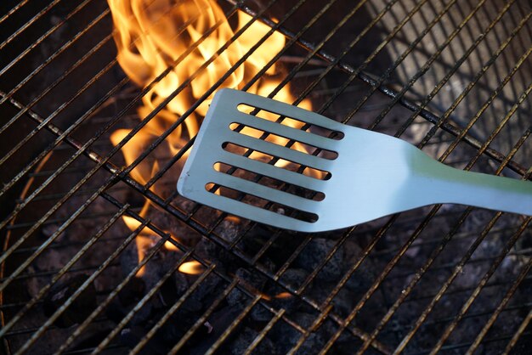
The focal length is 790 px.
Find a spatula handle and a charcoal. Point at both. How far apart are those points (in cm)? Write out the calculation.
Spatula handle: pixel (485, 191), depth ≈ 52.2 cm
Charcoal: pixel (76, 305), depth ≈ 63.4 cm
Difference across the image ≈ 31.2 cm
Depth difference = 63.4 - 52.2 = 11.2 cm
Total distance = sqrt(difference across the image^2 + depth difference^2) = sqrt(31.2^2 + 11.2^2) = 33.1 cm
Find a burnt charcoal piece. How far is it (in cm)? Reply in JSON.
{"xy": [319, 255], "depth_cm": 65.2}
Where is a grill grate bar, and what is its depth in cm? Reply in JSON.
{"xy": [450, 279], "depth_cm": 53.7}
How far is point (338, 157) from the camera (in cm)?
55.5
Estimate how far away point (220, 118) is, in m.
0.563
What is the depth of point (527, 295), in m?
0.693
